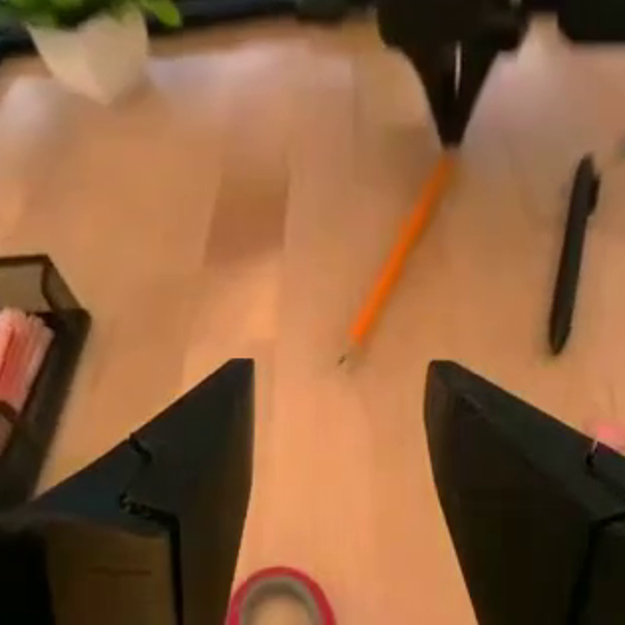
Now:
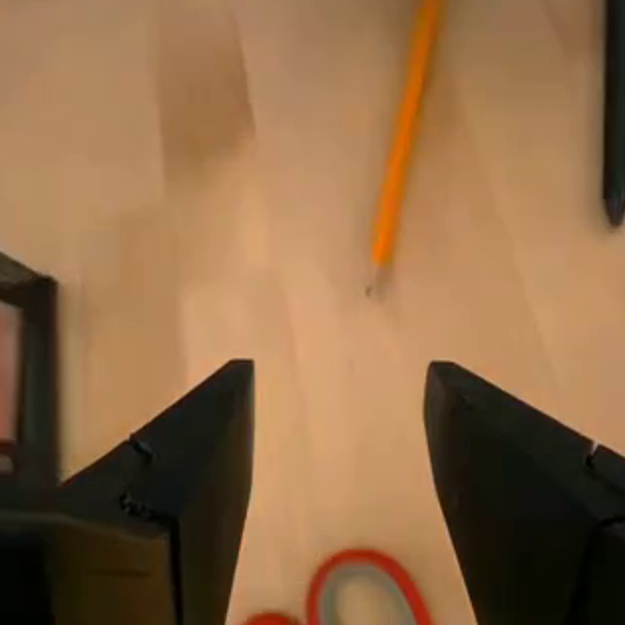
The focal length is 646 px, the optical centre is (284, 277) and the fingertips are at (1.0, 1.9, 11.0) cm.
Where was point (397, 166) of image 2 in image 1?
[386, 278]
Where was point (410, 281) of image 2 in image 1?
[378, 367]
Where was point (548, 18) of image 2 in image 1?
[523, 207]
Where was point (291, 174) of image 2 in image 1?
[304, 275]
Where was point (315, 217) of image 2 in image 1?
[314, 307]
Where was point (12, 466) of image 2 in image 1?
[10, 432]
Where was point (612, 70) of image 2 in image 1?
[568, 244]
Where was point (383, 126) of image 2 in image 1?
[383, 254]
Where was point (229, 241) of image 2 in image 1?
[240, 315]
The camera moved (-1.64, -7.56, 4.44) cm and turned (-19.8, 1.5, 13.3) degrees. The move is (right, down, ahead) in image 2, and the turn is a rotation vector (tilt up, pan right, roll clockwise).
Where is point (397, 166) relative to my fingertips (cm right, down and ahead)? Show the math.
In image 1: (386, 278)
Lens distortion: small
Without the rotation = (386, 278) rotated by (19.8, -1.5, -13.3) degrees = (345, 24)
Disparity in y = 24 - 166 = -142 px
Pixels from centre = 24 - 277 = -253 px
Depth = (focal length * move down - pixels from centre * move ahead) / disparity = (646 * (-7.56) - (-253) * 4.44) / (-142) = (-4883.76 - (-1123.32)) / (-142) = -3760.44 / (-142) = 26.5 cm
Right of the camera = (x - centre x) * depth / focal length = (397 - 284) * 26.5 / 646 = 4.6 cm
Down from the camera = (y - centre y) * depth / focal length = (166 - 277) * 26.5 / 646 = -4.6 cm
Offset = (right, down, depth) - fingertips = (4.6, -4.6, 26.5) - (1.0, 1.9, 11.0) = (3.6, -6.5, 15.5) cm
Would closing now pinch that exact spot? no
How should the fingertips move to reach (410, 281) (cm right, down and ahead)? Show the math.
In image 1: (378, 367)
Lens distortion: small
Without the rotation = (378, 367) rotated by (19.8, -1.5, -13.3) degrees = (354, 121)
Disparity in y = 121 - 281 = -160 px
Pixels from centre = 121 - 277 = -156 px
Depth = (focal length * move down - pixels from centre * move ahead) / disparity = (646 * (-7.56) - (-156) * 4.44) / (-160) = (-4883.76 - (-692.64)) / (-160) = -4191.12 / (-160) = 26.2 cm
Right of the camera = (x - centre x) * depth / focal length = (410 - 284) * 26.2 / 646 = 5.1 cm
Down from the camera = (y - centre y) * depth / focal length = (281 - 277) * 26.2 / 646 = 0.2 cm
Offset = (right, down, depth) - fingertips = (5.1, 0.2, 26.2) - (1.0, 1.9, 11.0) = (4.1, -1.7, 15.2) cm
Would closing now pinch that exact spot? no
